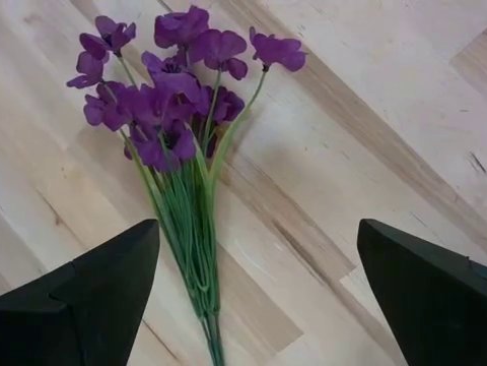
(1) how far to the magenta-purple spray seen at 182,92 from the fingertips
a: 10 cm
b: 98 cm
c: 21 cm
d: 45 cm
Solution: a
